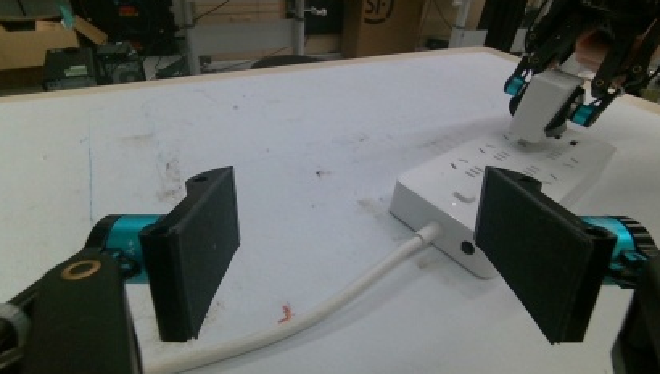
**Depth to pixel [313, 50], please. In millimetres, please.**
about 2628 millimetres

**Depth to pixel [239, 103], please. In millimetres, please.**
about 402 millimetres

**Depth to pixel [454, 345], please. In millimetres, please.**
about 185 millimetres

**Depth to pixel [377, 215], please. In millimetres, please.**
about 263 millimetres

**Depth to pixel [300, 350], please. In millimetres, please.**
about 176 millimetres

**Depth to pixel [359, 16], please. In millimetres, please.**
about 2431 millimetres

**Find the distance between pixel [280, 353] and the camera. In millimetres, please.**
about 175 millimetres

